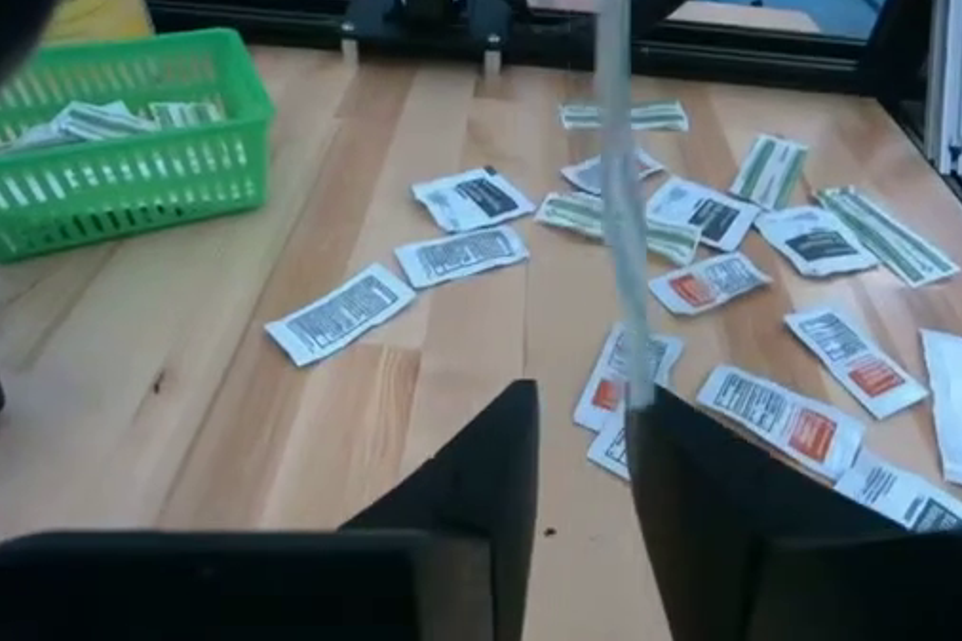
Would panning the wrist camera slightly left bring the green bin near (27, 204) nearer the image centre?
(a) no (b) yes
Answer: b
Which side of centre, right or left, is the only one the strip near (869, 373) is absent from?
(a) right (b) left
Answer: b
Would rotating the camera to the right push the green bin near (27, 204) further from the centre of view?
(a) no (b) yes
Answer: b
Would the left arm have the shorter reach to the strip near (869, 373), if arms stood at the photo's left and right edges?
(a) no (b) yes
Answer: a
